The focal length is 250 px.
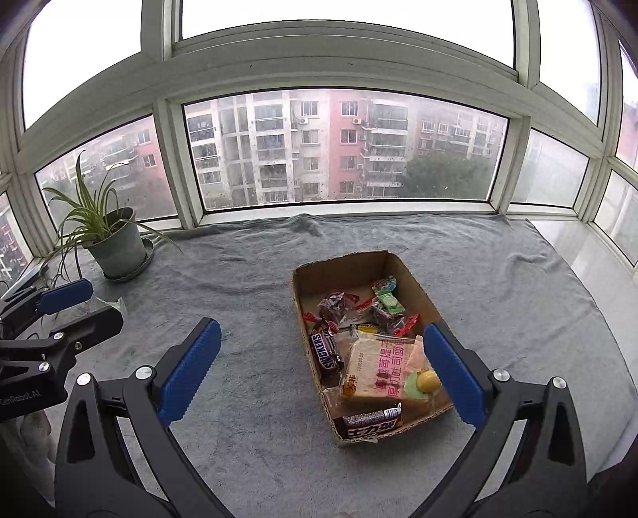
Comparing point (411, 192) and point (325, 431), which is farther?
point (411, 192)

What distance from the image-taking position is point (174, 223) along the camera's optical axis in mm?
560

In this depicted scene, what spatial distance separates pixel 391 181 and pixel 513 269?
1.239 ft

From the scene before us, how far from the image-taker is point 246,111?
0.448 metres

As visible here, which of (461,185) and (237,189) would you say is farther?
(461,185)

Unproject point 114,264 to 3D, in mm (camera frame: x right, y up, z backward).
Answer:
(-439, -28, -387)

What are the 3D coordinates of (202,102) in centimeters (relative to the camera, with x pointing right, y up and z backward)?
(-25.2, 32.1, -41.3)

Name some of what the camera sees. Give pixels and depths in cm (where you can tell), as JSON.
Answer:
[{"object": "bare white ledge", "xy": [590, 251]}, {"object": "yellow candy", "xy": [428, 381], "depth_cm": 23.1}, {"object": "potted spider plant", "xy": [116, 247], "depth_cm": 37.4}, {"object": "grey cloth", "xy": [247, 279], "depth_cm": 43.4}, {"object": "bread pack", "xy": [379, 369], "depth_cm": 25.5}, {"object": "open cardboard box", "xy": [301, 279], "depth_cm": 38.0}]

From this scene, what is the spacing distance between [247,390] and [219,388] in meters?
0.040

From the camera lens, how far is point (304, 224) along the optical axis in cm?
55.4

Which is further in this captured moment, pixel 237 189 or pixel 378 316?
pixel 237 189

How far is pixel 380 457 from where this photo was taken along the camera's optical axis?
0.203 metres

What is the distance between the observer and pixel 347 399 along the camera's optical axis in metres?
0.238

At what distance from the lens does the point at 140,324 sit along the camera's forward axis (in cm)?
33.9

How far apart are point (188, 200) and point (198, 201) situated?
0.035m

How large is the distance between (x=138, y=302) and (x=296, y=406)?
1.176 feet

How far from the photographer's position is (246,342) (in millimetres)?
332

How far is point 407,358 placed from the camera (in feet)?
0.865
